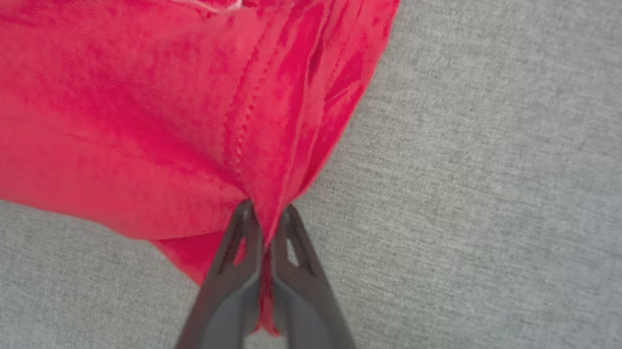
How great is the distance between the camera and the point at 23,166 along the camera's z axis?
0.464 feet

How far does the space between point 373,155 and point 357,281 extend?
4.5 centimetres

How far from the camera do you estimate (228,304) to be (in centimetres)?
7.2

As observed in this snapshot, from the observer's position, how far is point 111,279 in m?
0.150

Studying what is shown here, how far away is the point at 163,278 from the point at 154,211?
2.8 cm

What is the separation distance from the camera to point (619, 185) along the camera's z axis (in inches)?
5.93

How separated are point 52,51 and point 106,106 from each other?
1.25 inches

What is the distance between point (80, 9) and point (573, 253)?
19.4 cm

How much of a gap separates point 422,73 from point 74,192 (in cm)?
13.2

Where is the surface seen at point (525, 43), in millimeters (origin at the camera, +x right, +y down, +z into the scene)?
(73, -45, 153)

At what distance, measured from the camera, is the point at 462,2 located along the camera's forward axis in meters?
0.153

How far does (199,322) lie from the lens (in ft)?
0.220

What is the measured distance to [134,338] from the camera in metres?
0.151

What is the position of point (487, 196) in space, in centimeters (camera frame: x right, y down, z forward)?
(5.9, 0.7, 15.0)

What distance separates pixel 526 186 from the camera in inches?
5.90

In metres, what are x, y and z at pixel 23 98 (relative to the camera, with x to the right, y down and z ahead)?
(-0.109, -0.029, 0.142)

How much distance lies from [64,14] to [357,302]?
5.95 inches

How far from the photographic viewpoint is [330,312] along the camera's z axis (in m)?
0.073
